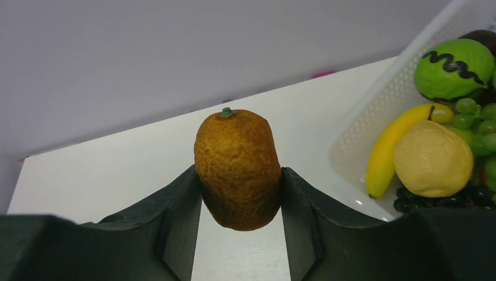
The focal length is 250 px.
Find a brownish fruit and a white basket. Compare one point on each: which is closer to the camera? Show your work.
Brownish fruit: pixel (236, 162), depth ≈ 11.8 cm
White basket: pixel (391, 96), depth ≈ 35.5 cm
Compare the depths: 11.8 < 35.5
Closer: brownish fruit
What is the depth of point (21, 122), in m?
0.556
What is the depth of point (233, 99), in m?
0.540
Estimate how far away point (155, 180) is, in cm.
51.5
